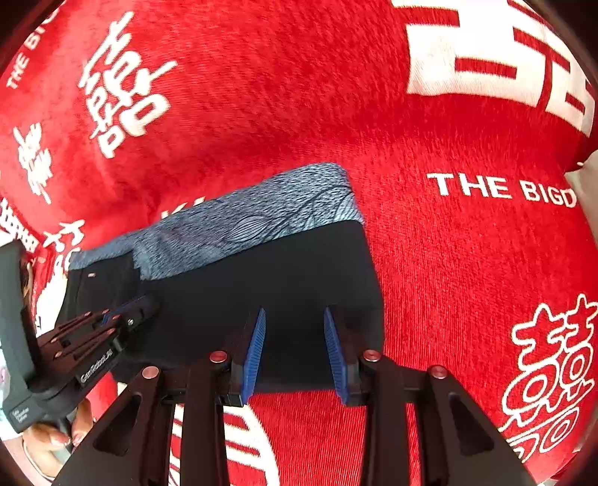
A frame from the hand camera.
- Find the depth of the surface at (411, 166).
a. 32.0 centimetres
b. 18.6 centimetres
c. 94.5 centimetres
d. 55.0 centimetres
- b.
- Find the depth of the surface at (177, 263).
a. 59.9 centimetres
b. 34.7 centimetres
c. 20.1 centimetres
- c.
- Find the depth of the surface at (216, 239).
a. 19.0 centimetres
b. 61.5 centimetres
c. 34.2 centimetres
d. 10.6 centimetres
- a.
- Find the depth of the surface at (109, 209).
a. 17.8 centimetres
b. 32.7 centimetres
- b.
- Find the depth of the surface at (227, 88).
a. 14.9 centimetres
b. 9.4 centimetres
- a.
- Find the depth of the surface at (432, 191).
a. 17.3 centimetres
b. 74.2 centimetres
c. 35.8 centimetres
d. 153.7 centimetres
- a.
